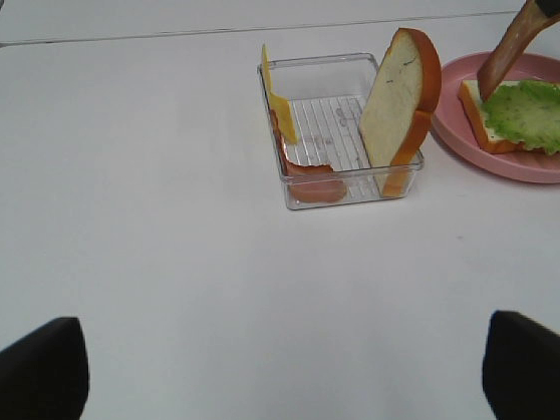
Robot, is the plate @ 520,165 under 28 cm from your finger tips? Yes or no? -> No.
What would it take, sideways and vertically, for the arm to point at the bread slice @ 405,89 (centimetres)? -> 11.1 cm to the right and 2.3 cm up.
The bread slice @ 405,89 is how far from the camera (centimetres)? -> 43.7 cm.
